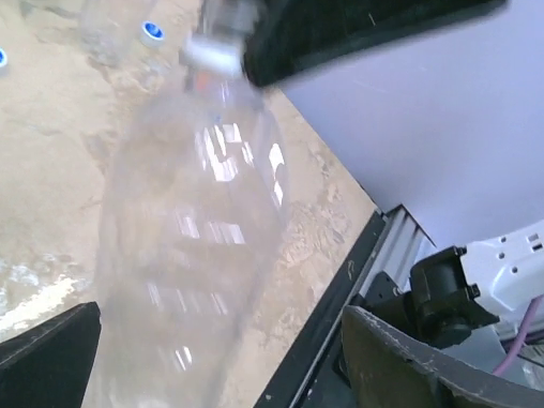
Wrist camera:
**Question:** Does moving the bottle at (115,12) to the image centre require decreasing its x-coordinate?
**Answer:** no

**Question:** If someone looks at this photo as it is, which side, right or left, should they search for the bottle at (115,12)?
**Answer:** left

